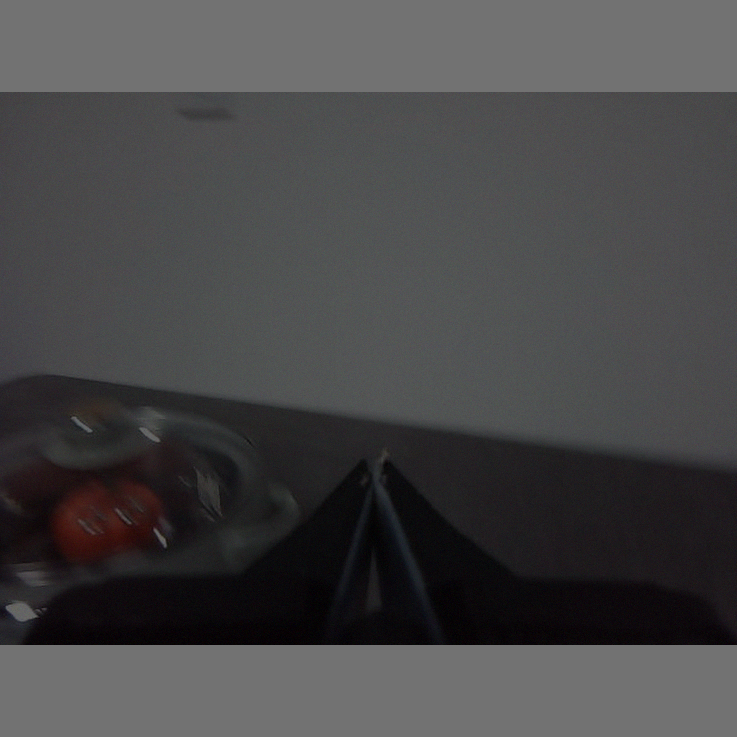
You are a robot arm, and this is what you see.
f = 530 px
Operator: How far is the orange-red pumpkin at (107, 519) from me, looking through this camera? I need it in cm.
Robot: 41.1 centimeters
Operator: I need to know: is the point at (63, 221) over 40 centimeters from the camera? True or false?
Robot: True
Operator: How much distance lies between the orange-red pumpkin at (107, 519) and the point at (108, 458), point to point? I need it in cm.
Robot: 5.2 centimeters
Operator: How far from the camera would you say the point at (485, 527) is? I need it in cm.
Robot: 60.1 centimeters
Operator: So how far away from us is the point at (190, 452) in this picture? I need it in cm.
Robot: 51.6 centimeters
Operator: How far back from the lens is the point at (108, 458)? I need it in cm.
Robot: 39.5 centimeters
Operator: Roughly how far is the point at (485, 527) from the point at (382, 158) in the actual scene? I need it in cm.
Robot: 50.3 centimeters
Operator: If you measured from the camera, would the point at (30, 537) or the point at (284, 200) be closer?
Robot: The point at (30, 537)
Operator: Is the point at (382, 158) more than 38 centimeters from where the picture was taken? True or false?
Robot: True
